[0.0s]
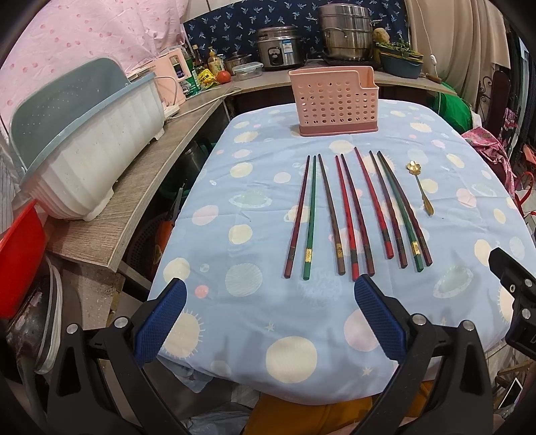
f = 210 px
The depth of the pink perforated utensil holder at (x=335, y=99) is 35.9 centimeters.
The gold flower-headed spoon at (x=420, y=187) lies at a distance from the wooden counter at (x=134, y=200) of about 48.6 centimeters.
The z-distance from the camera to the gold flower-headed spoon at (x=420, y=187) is 27.3 centimeters.
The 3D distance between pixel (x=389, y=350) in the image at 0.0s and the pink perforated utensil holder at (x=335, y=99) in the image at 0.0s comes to 42.9 centimeters.
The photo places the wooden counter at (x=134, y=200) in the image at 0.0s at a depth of 30.0 centimeters.
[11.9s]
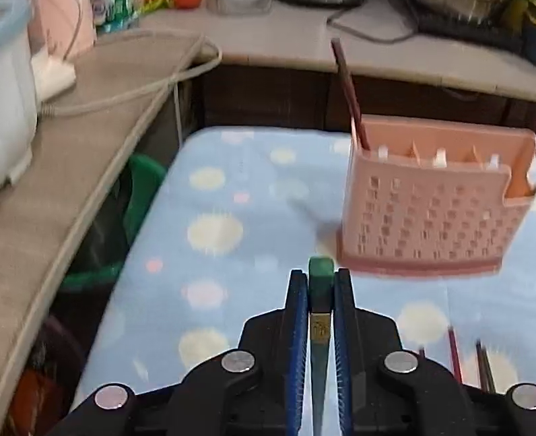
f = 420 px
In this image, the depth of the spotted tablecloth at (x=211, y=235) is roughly 45.9 centimeters.
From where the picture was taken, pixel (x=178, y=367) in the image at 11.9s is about 34.6 centimeters away.
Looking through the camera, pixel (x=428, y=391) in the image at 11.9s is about 6.6 centimeters away.
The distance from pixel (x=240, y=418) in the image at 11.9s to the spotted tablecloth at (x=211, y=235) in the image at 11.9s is 39.3 centimeters.
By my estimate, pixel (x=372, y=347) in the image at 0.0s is 16.0 centimeters from the camera.
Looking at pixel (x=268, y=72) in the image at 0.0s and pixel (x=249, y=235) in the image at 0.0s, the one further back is pixel (x=268, y=72) in the image at 0.0s.
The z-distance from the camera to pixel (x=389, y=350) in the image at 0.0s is 6.3 centimeters.
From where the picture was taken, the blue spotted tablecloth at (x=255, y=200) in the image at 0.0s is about 33.2 centimeters away.
